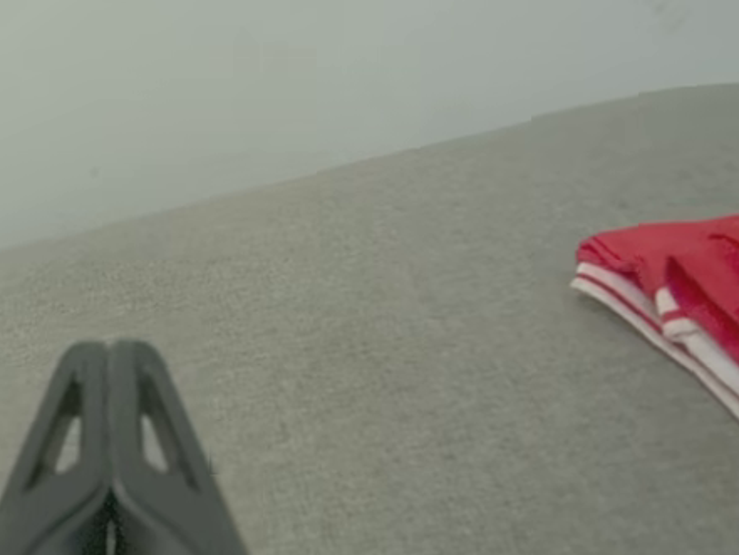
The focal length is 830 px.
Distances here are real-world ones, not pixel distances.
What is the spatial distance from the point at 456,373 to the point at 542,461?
4.7 centimetres

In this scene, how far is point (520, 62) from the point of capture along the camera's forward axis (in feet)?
2.262

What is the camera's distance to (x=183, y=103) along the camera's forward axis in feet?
2.083

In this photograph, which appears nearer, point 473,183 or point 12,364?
point 12,364

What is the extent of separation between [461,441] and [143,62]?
445mm

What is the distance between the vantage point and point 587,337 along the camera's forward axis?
1.042 feet

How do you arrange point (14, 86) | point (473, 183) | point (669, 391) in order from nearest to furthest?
point (669, 391), point (473, 183), point (14, 86)

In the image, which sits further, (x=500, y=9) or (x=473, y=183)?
(x=500, y=9)

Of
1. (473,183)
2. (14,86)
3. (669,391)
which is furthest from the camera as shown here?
(14,86)

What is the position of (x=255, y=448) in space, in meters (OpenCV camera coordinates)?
(-0.037, 0.057, 0.276)

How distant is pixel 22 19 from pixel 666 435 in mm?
508

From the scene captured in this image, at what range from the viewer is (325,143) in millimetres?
680

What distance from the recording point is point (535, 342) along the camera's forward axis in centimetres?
31.7

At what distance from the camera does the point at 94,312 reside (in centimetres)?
36.3

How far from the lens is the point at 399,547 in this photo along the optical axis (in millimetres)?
241

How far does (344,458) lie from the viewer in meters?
0.271

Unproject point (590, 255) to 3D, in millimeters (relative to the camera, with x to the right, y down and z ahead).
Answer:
(77, -8, 341)

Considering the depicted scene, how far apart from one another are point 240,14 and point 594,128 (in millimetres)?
269

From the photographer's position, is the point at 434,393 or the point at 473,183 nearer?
the point at 434,393

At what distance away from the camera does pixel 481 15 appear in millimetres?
665

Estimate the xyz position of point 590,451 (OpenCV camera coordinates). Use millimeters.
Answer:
(62, 51, 271)

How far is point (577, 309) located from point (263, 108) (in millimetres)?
383

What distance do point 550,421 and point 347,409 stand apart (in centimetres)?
6.2
